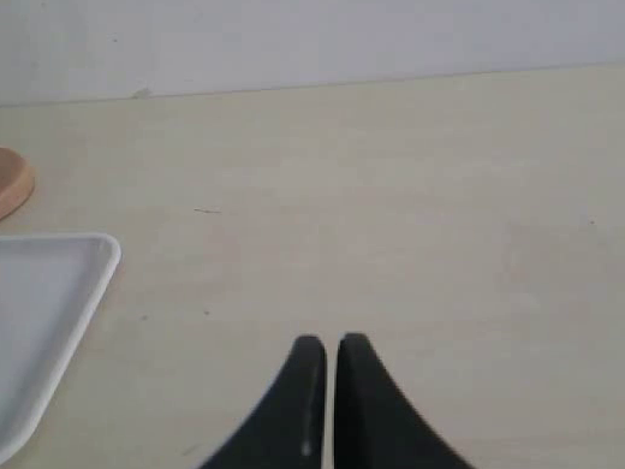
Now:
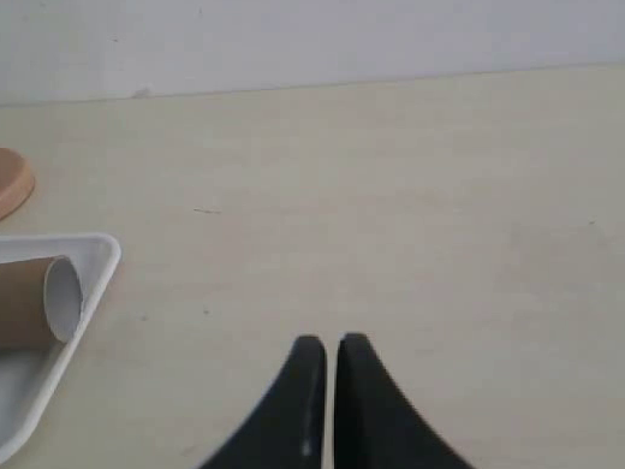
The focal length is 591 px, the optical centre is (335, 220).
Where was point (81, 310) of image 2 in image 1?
[80, 311]
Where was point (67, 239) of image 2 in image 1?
[67, 240]
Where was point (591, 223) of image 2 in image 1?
[591, 222]
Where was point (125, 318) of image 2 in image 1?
[125, 318]
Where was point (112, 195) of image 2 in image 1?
[112, 195]
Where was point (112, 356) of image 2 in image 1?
[112, 356]
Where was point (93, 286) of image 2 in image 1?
[92, 287]
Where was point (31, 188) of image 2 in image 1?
[32, 188]
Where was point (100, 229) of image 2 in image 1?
[100, 229]
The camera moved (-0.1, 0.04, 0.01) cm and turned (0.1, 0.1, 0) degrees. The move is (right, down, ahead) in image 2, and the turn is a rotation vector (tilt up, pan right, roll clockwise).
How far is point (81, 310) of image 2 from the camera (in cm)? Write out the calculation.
Match in image 1: (80, 311)
Lens distortion: small
With the camera's turn undone = (80, 311) rotated by (-0.1, -0.1, 0) degrees = (79, 312)
Parallax in x = 79 - 81 = -2 px, too small to triangulate
Depth by eye ~ 37.1 cm
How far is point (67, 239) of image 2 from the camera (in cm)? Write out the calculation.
Match in image 1: (67, 240)
Lens distortion: small
With the camera's turn undone = (67, 240) rotated by (-0.1, -0.1, 0) degrees = (66, 241)
Parallax in y = 241 - 239 = 2 px, too small to triangulate
Depth by eye ~ 44.4 cm
